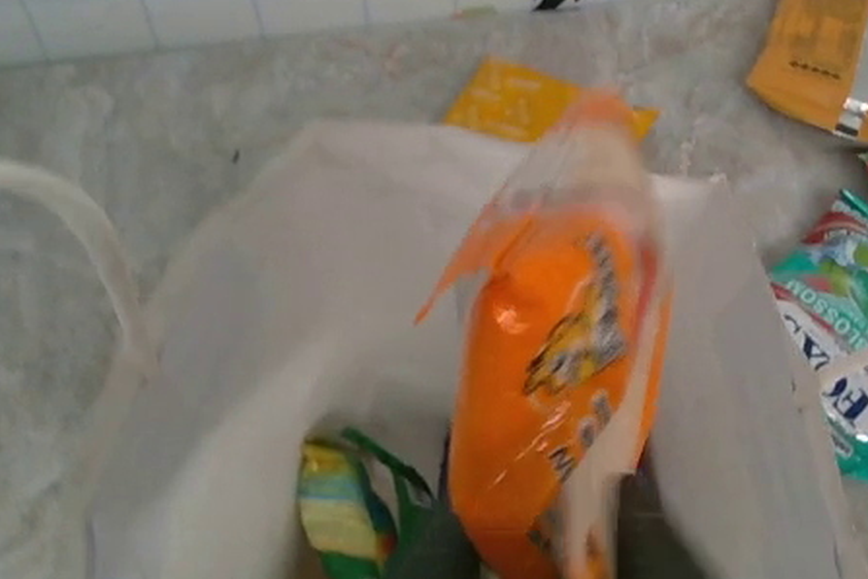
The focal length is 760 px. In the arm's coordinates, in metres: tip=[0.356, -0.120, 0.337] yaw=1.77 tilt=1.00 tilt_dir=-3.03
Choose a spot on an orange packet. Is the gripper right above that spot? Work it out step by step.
Orange packet: at (550, 348)
Where the gripper would land: (548, 516)
Offset right in the picture ≈ -0.004 m
Offset up in the picture ≈ 0.010 m
Picture right, in the arm's axes = (cos(yaw), sin(yaw)) = (cos(1.77), sin(1.77)) = (-0.198, 0.980)
Picture up, in the arm's axes = (-sin(yaw), cos(yaw)) = (-0.980, -0.198)
Move = offset right × picture right + offset up × picture up = -0.004 × (-0.198, 0.980) + 0.010 × (-0.980, -0.198) = (-0.009, -0.006) m
Goal = tip + move = (0.356, -0.120) + (-0.009, -0.006) = (0.347, -0.126) m
Length of the move = √((-0.009)² + (-0.006)²) = 0.011 m
Lined up (within 0.02 m)? 0.011 < 0.02, so yes
